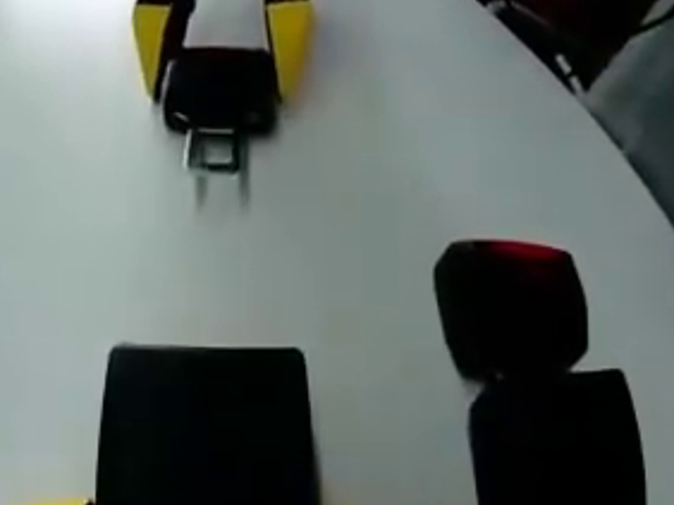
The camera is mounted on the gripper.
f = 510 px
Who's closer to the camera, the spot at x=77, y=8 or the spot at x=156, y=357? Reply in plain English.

The spot at x=156, y=357 is in front.

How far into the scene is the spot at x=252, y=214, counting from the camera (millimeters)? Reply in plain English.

It's about 193 mm away.

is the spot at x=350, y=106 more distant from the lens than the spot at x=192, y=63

yes

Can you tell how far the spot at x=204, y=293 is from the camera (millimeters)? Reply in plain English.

Around 165 mm.

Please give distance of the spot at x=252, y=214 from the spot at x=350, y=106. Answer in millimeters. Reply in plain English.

Roughly 99 mm in a straight line.

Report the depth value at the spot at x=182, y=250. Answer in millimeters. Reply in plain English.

Around 175 mm.

